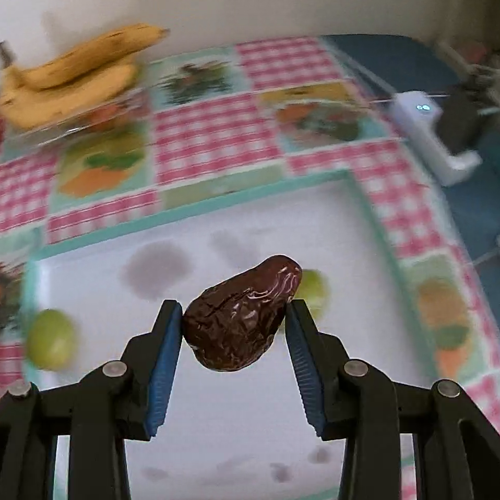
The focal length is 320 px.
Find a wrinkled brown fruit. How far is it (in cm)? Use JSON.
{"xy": [230, 323], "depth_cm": 10.8}
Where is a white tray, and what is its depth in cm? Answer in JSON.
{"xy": [236, 443], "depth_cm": 18.7}
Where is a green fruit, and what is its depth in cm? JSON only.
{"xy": [50, 340], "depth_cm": 20.2}
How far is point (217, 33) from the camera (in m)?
0.409
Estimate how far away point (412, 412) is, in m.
0.062
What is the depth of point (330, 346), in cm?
8.6
